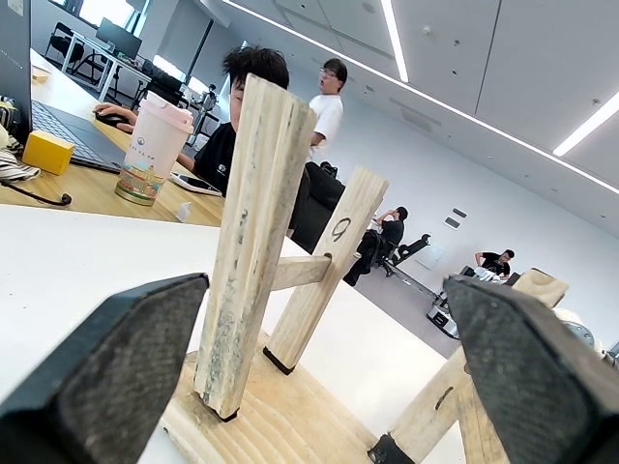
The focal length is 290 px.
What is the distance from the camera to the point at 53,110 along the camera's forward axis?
2.091 feet

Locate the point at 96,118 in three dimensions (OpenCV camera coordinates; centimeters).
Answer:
(-59.2, -36.2, 78.1)

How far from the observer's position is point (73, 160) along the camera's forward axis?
497 millimetres

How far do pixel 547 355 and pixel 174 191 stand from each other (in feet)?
2.386

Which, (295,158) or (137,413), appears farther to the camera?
(295,158)

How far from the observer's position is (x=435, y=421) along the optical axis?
258 millimetres

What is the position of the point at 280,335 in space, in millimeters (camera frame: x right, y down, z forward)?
(-37, 83, 294)

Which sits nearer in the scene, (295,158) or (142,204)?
(295,158)

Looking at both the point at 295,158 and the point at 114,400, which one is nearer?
the point at 114,400

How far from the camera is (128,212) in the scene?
468 mm

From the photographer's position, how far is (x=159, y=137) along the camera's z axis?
1.627 ft

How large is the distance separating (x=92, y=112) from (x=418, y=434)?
104.1 cm

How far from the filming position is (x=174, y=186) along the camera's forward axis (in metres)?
0.699

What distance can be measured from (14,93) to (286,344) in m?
0.570

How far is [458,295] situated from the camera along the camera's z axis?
89 millimetres

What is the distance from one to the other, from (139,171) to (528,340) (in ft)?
1.920

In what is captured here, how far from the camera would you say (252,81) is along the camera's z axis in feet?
0.451

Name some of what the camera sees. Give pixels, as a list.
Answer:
- slotted seat board [289,425]
- white worktop [77,261]
